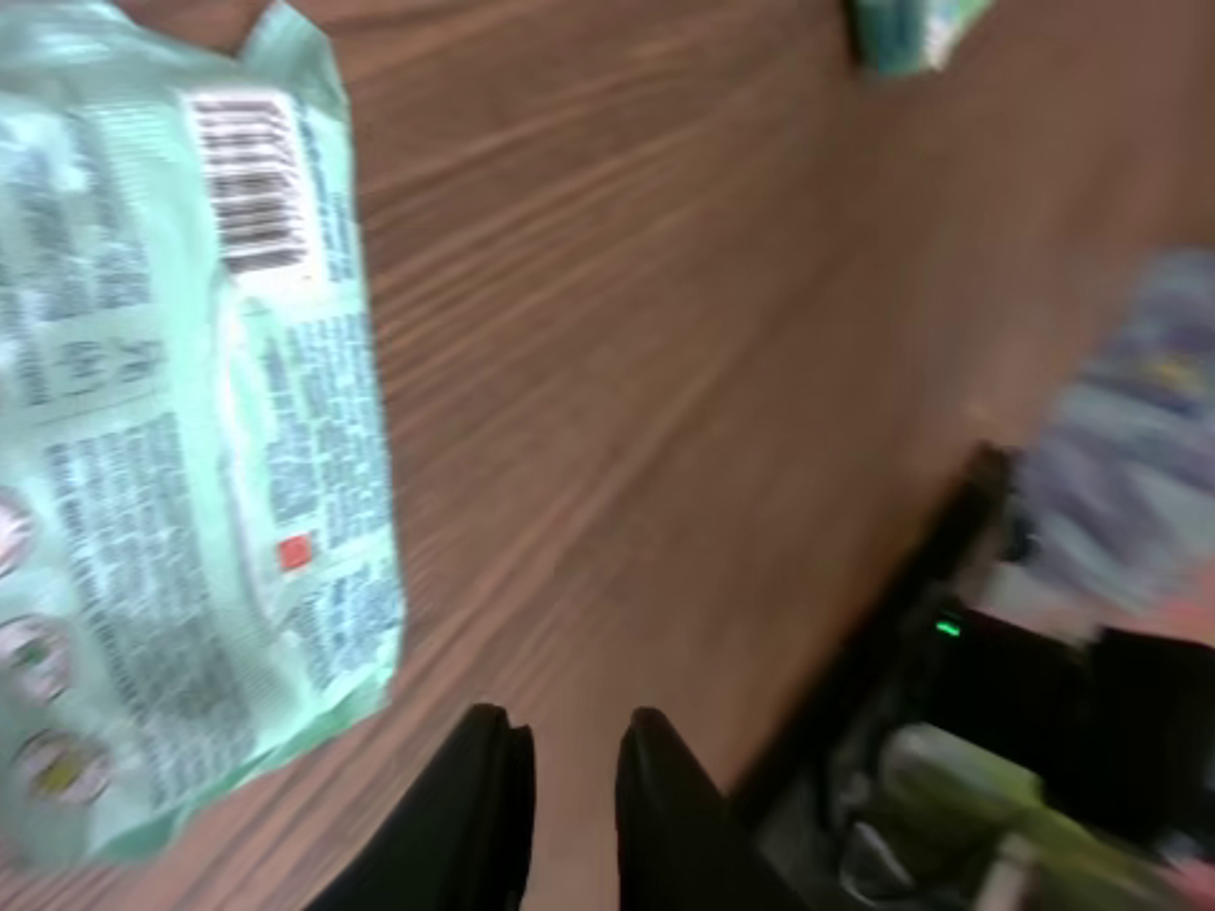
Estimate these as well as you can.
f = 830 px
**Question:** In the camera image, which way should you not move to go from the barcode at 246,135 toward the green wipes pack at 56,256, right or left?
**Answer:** right

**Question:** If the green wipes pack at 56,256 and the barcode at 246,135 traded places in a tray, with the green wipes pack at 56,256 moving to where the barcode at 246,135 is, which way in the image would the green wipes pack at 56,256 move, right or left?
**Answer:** right

